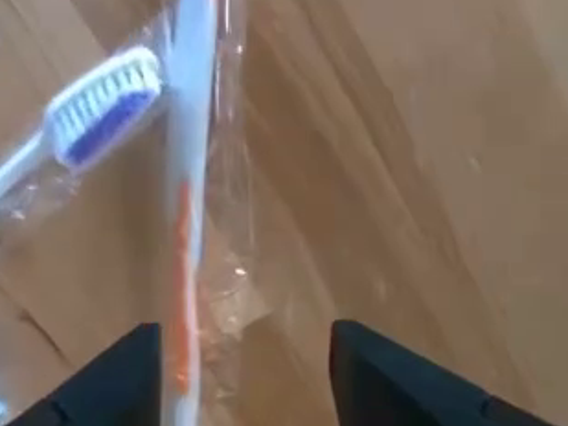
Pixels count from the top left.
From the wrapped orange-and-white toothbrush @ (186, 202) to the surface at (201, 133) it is 0.7 inches.
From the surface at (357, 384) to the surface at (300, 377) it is 3.0 inches.
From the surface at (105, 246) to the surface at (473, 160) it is 3.8 inches.
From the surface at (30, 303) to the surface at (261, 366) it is 2.6 inches.
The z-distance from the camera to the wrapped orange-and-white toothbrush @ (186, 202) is 5.8 inches.
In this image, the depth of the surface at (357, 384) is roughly 3.6 inches.
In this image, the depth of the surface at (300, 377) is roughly 6.6 inches.
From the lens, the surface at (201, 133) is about 5.6 inches away.
